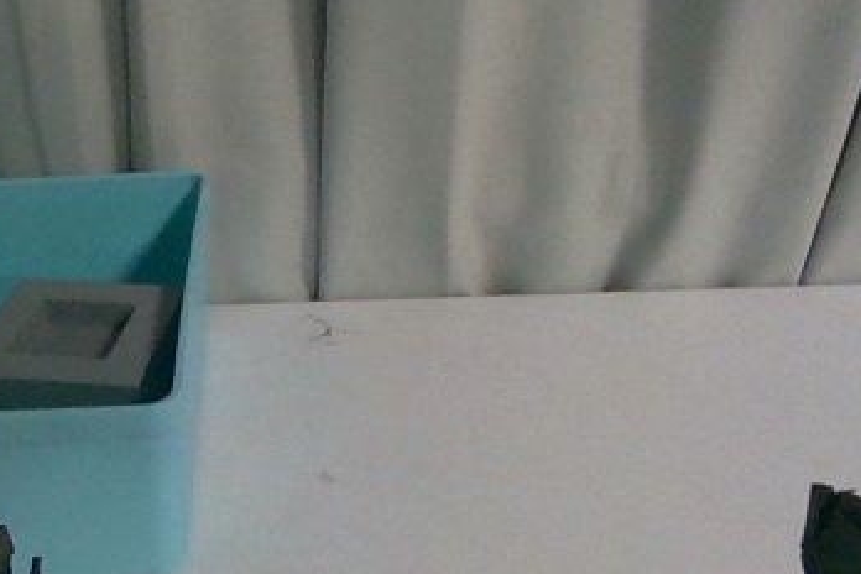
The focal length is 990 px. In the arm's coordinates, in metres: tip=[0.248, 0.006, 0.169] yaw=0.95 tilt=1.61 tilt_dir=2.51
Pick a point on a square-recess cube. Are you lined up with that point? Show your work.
Square-recess cube: at (72, 345)
Going straight down, the gripper lands: below the image
Error right in the image ≈ -0.117 m
Error up in the image ≈ 0.331 m
Image right, in the arm's axes = (cos(yaw), sin(yaw)) = (cos(0.95), sin(0.95)) = (0.582, 0.813)
Image up, in the arm's axes = (-sin(yaw), cos(yaw)) = (-0.813, 0.582)
Move = error right × image right + error up × image up = -0.117 × (0.582, 0.813) + 0.331 × (-0.813, 0.582) = (-0.337, 0.098) m
New position = tip + move = (0.248, 0.006) + (-0.337, 0.098) = (-0.089, 0.104) m
Length of the move = √((-0.337)² + 0.098²) = 0.351 m
Lined up (within 0.02 m)? 0.351 ≥ 0.02, so no
